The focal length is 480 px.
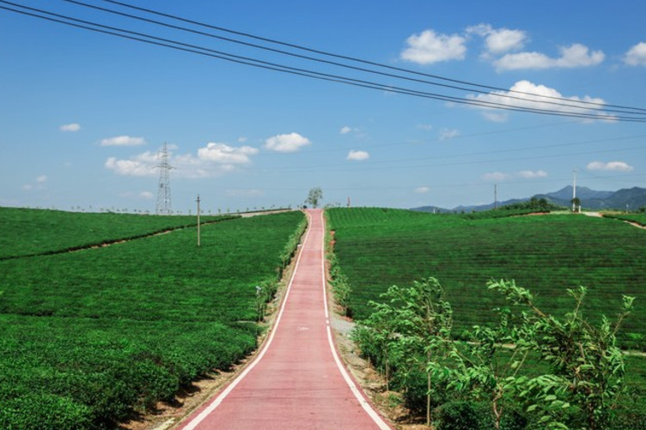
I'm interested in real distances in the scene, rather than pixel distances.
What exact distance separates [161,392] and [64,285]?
1399 inches

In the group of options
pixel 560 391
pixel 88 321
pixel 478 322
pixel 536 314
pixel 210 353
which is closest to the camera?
pixel 560 391

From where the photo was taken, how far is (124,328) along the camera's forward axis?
26.8 m

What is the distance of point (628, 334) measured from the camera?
32.5 m

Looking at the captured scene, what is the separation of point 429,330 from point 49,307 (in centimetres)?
3217

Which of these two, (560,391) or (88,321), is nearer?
(560,391)

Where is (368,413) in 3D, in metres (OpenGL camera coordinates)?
(1.20, -5.21, -12.54)

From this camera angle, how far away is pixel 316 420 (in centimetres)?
1133

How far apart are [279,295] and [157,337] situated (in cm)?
2372

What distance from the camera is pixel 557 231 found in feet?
232

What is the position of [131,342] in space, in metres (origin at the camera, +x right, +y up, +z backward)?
(-7.21, -4.84, -17.93)

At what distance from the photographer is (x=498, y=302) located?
40916 millimetres

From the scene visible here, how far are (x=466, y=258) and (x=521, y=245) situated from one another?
32.4 feet

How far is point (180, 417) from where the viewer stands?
1209 centimetres

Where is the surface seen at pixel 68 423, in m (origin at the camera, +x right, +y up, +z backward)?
(-4.59, -3.77, -8.55)

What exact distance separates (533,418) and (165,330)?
2074 cm

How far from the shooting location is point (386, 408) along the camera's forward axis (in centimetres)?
1416

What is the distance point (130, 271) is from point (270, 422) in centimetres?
4453

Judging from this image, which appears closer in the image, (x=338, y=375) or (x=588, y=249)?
(x=338, y=375)

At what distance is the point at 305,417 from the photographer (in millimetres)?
11661

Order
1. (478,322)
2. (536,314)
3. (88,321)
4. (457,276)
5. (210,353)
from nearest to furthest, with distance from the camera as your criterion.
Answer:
(536,314), (210,353), (88,321), (478,322), (457,276)

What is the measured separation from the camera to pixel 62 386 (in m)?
10.3
